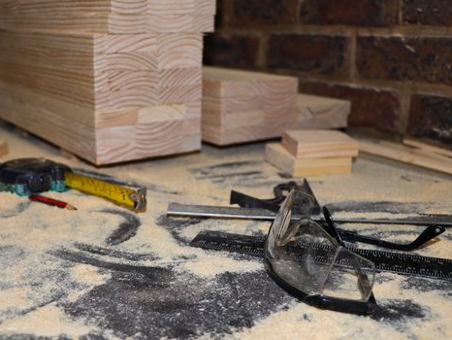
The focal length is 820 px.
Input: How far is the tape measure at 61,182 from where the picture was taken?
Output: 0.939 m
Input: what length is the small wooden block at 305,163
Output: 0.110 m
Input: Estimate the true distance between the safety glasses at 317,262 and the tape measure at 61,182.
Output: 0.327 m
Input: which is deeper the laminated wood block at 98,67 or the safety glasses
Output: the laminated wood block
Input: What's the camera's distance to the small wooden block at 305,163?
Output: 1.026 m
